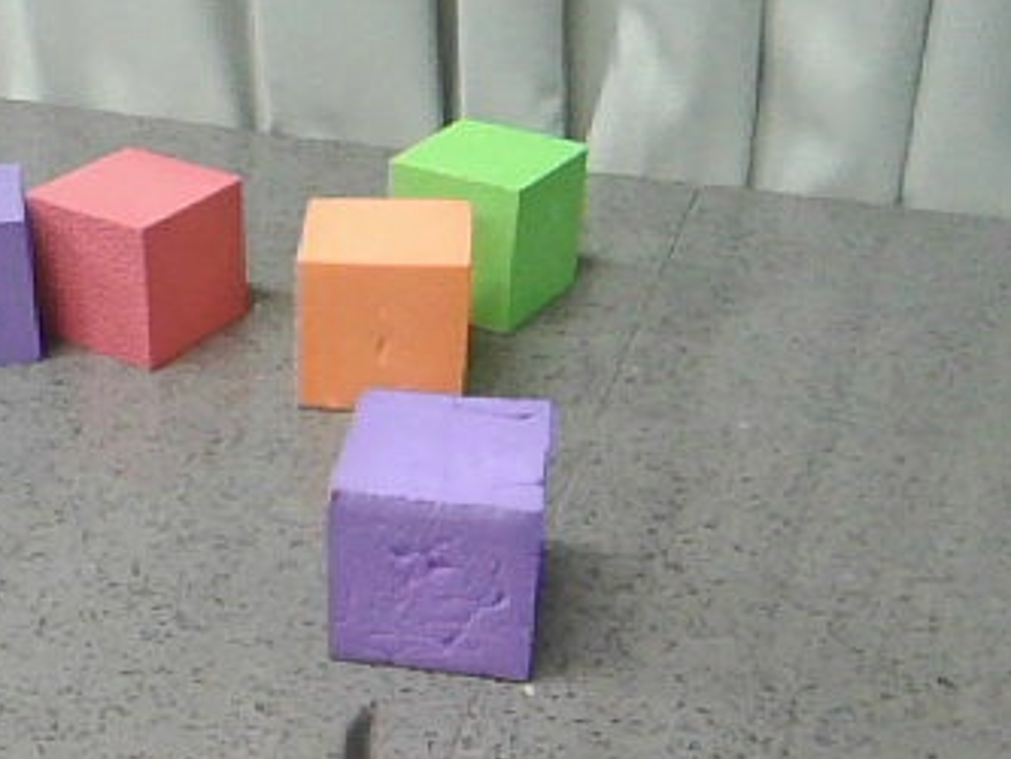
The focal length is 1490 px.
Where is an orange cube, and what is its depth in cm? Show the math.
Pixel: (381, 262)
Endpoints: (299, 303), (469, 303)
Span in the image = 469 - 299 = 170 px
True span: about 6.0 cm
Depth = focal length * true span / span in the image = 1490 * 6.0 / 170 = 52.6 cm
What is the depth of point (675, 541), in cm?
48.8
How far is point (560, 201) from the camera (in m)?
0.606
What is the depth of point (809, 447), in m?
0.534
